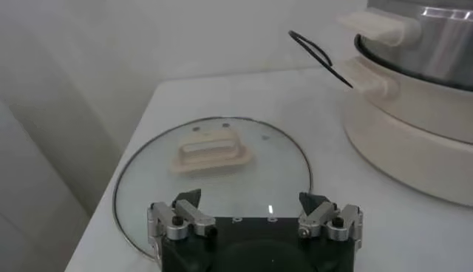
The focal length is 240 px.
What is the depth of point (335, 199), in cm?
31.9
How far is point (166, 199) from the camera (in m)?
0.330
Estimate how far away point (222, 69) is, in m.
0.617
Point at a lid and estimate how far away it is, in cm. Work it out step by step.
Pixel: (229, 156)
Edges: (113, 204), (303, 153)
Span in the image = sqrt((303 - 113)^2 + (204 - 153)^2) = 197 px
Actual span: about 28.5 cm
Distance from the camera = focal length * actual span / span in the image = 240 * 28.5 / 197 = 34.7 cm
